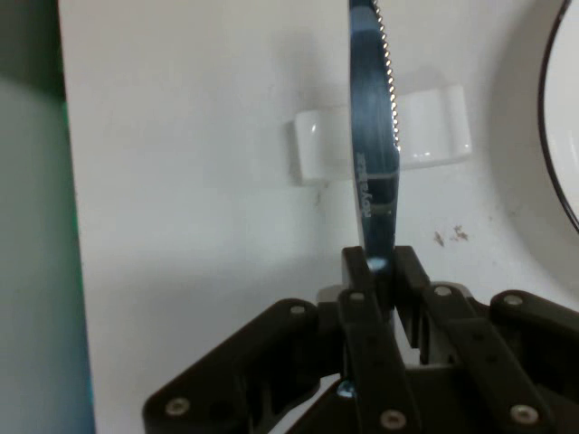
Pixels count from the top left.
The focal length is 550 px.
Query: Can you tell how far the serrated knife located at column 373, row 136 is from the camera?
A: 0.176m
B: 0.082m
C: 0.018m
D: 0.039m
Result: A
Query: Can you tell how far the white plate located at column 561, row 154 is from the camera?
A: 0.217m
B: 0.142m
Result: A
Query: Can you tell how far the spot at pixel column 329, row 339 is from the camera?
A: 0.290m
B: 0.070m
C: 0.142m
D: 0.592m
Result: C
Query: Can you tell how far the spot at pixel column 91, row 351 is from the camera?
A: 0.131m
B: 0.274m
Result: B
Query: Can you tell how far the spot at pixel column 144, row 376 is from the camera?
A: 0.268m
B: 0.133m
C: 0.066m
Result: A
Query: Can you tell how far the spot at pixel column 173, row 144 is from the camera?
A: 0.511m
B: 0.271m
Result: B
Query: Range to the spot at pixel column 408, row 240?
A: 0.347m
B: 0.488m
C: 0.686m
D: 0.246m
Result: D
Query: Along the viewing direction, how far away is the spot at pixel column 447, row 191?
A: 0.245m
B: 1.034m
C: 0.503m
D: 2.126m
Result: A
